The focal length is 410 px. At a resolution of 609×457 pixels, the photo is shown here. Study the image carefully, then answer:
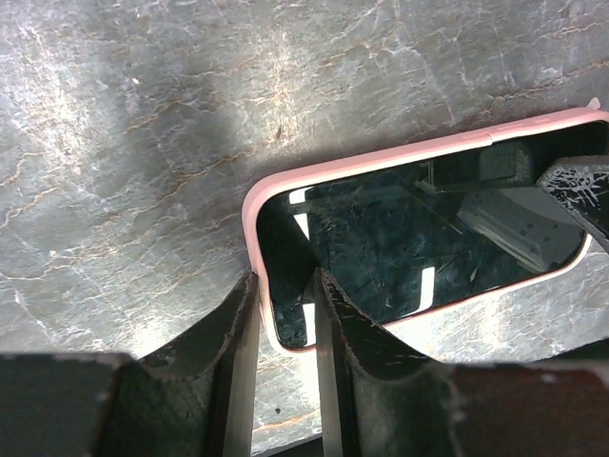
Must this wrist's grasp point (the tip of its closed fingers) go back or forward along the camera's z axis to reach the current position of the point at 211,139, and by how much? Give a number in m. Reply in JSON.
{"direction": "back", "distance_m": 0.022}

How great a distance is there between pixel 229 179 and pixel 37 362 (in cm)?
10.6

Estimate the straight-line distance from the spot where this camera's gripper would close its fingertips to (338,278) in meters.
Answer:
0.02

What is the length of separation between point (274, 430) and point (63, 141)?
0.16 m

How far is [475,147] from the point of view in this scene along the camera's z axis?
15.1 centimetres

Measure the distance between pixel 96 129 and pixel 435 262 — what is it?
0.438 ft

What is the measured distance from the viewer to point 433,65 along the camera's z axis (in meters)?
0.14

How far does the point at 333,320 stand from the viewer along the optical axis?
97 mm

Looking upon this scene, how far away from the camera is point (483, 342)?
8.67 inches

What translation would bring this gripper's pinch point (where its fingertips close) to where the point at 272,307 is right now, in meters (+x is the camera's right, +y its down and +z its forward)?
(-0.006, 0.011, 0.004)

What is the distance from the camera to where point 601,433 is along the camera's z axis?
0.03 m

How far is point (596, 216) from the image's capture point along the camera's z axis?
0.486ft

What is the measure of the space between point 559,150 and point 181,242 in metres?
0.15

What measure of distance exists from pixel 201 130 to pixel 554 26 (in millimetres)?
129

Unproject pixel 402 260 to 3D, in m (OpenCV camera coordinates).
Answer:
(0.039, 0.013, 0.165)

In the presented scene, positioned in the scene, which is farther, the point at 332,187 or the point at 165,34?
the point at 332,187

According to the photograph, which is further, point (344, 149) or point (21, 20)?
point (344, 149)

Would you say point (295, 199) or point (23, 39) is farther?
point (295, 199)

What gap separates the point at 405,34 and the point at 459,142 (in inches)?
1.67

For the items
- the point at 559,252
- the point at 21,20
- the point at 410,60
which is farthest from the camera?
the point at 559,252

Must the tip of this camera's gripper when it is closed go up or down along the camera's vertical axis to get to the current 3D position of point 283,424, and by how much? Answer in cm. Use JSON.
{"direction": "down", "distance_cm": 7.7}

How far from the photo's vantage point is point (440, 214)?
6.33 inches

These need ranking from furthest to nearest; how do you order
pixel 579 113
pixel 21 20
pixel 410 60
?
pixel 579 113, pixel 410 60, pixel 21 20

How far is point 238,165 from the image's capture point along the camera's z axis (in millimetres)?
134

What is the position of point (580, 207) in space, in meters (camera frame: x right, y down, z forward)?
(0.101, -0.008, 0.152)

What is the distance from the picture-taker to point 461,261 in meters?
0.18

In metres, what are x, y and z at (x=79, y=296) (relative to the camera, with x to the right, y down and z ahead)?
(-0.077, 0.023, 0.137)
